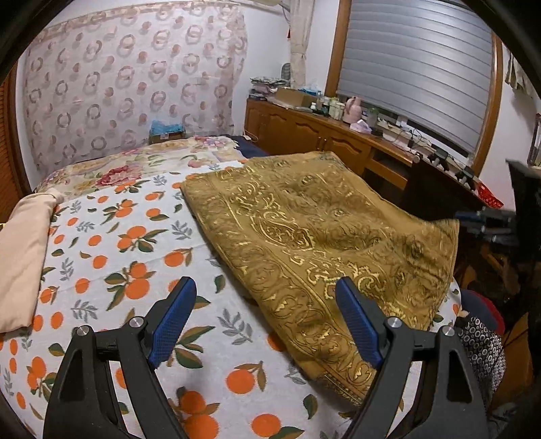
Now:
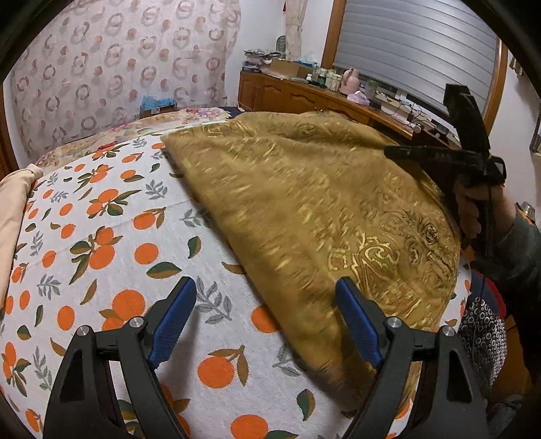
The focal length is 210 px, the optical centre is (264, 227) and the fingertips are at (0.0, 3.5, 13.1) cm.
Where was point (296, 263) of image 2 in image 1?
[294, 302]
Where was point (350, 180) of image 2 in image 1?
[343, 224]
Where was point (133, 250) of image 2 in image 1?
[166, 285]
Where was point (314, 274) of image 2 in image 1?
[308, 309]
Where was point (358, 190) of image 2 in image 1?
[350, 231]
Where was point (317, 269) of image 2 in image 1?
[311, 304]
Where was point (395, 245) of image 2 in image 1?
[383, 275]
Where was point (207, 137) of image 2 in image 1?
[220, 182]
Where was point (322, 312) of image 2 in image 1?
[315, 339]
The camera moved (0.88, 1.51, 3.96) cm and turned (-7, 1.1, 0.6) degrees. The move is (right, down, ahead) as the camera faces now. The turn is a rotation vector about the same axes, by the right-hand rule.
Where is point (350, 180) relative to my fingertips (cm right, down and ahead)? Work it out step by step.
Match in image 1: (343, 224)
Lens distortion: too large to triangulate
Estimated depth ≈ 20.7 cm
Right of the camera ≈ 9.1 cm
Down from the camera ≈ -5.0 cm
From the fingertips = (right, down, depth) - fingertips = (9.1, -5.0, 20.7) - (0.0, 3.5, 13.1) = (9.1, -8.5, 7.6) cm
Between the fingers? no
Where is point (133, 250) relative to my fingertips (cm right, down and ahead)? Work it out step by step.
Match in image 1: (166, 285)
Lens distortion: too large to triangulate
Estimated depth ≈ 14.3 cm
Right of the camera ≈ -10.5 cm
Down from the camera ≈ 1.9 cm
From the fingertips = (right, down, depth) - fingertips = (-10.5, 1.9, 14.3) - (0.0, 3.5, 13.1) = (-10.5, -1.6, 1.2) cm
Between the fingers? no
